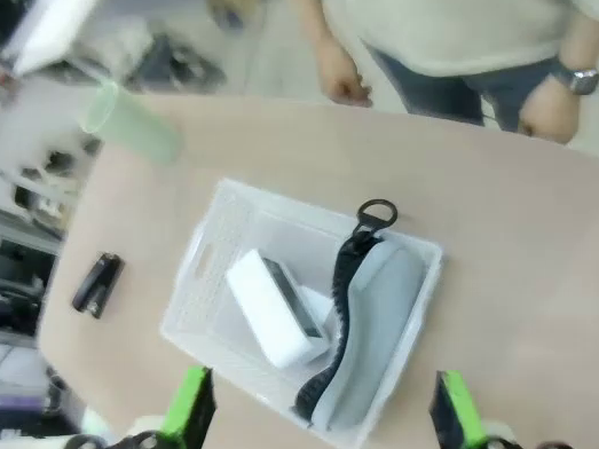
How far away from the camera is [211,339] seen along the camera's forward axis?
0.536 m

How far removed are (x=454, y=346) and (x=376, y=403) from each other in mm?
109

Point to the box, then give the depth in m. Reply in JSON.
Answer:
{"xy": [269, 310], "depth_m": 0.429}

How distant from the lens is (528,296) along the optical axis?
1.222ft

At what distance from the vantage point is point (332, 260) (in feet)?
1.615

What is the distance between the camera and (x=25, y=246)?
76.02 inches

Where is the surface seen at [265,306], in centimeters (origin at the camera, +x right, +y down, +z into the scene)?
(-3.7, 8.7, 43.4)

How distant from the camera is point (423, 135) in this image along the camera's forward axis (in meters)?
0.482

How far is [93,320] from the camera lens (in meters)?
0.683

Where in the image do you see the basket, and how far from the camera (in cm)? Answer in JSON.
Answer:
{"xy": [194, 301], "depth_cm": 51.7}

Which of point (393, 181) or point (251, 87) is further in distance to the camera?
point (251, 87)

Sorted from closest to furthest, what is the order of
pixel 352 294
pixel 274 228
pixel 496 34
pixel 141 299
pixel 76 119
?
pixel 352 294, pixel 496 34, pixel 274 228, pixel 141 299, pixel 76 119

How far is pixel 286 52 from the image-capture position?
6.167 feet

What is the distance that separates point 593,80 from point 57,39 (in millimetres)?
1570

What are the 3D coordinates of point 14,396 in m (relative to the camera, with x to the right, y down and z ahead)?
(-1.581, 0.924, 1.746)

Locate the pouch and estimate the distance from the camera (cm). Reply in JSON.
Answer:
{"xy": [378, 310], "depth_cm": 37.5}

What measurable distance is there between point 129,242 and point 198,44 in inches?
72.53

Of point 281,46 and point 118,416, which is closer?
point 118,416

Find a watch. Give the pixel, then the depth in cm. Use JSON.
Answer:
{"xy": [582, 79], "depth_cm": 38.0}

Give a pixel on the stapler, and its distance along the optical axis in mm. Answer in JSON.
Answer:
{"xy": [99, 284], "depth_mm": 653}

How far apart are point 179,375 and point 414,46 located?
562 millimetres

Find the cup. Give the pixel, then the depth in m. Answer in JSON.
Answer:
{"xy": [132, 125], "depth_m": 0.585}

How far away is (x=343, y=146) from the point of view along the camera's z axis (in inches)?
20.95
